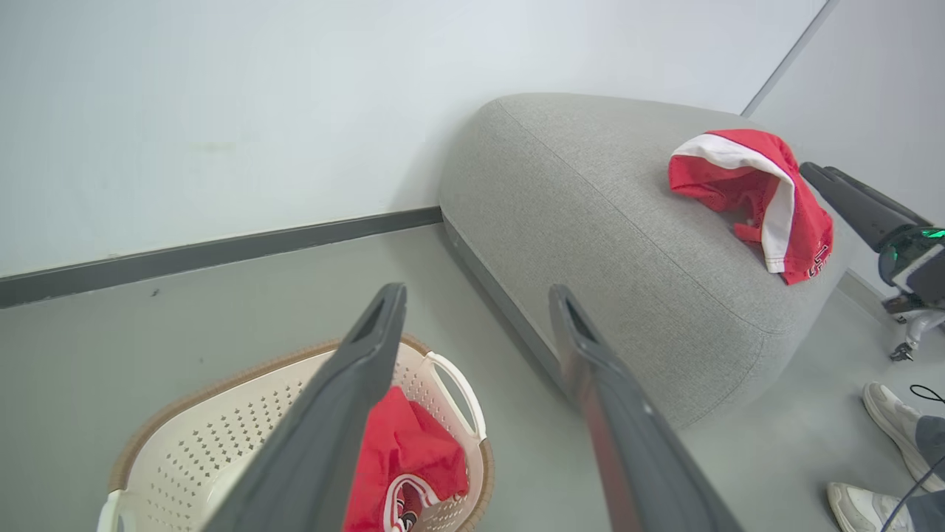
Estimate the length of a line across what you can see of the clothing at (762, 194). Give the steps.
Real size ≈ 20.2 cm
Opposite edges: (694, 137), (830, 252)
Size in the image = sqrt((830 - 694)^2 + (252 - 137)^2) = 178 px
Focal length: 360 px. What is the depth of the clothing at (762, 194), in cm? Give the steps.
Distance = focal length * real size / size in the image = 360 * 20.2 / 178 = 40.9 cm
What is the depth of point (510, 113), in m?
0.524
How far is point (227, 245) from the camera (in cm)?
55.2
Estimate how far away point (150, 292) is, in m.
0.500
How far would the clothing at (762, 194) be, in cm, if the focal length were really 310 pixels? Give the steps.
Distance = focal length * real size / size in the image = 310 * 20.2 / 178 = 35.2 cm
